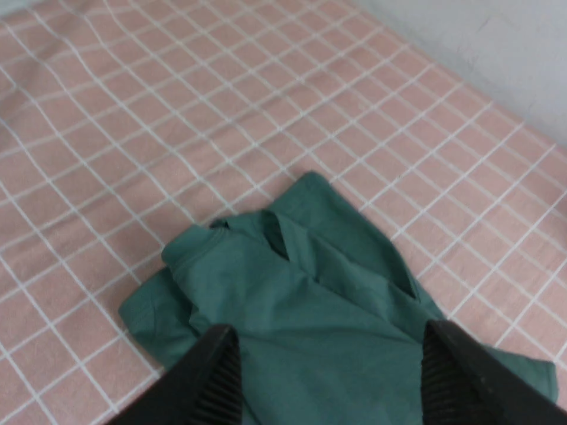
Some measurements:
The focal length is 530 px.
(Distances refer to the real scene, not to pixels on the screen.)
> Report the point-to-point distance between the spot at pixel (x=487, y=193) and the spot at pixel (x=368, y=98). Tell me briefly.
approx 19.7 centimetres
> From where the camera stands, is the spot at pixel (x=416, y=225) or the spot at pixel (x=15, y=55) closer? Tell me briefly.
The spot at pixel (x=416, y=225), by the look of it.
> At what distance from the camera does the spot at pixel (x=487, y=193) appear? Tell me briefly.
61.4 centimetres from the camera.
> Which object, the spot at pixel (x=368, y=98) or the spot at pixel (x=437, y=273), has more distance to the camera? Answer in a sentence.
That's the spot at pixel (x=368, y=98).
